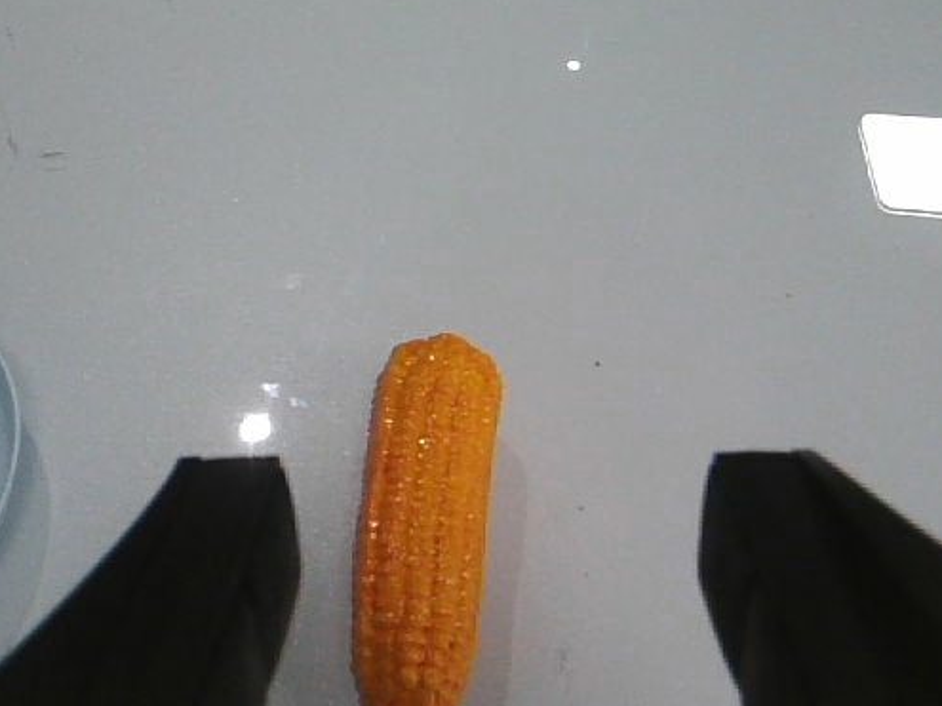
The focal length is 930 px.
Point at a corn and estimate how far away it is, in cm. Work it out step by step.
Location: (423, 550)
Opposite edges: (358, 536), (486, 548)
Span in the image = sqrt((486 - 358)^2 + (548 - 536)^2) = 129 px
Actual span ≈ 4.1 cm
Distance from the camera = focal length * actual span / span in the image = 930 * 4.1 / 129 = 29.6 cm
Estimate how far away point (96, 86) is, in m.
0.485
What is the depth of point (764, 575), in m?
0.091
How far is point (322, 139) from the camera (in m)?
0.464
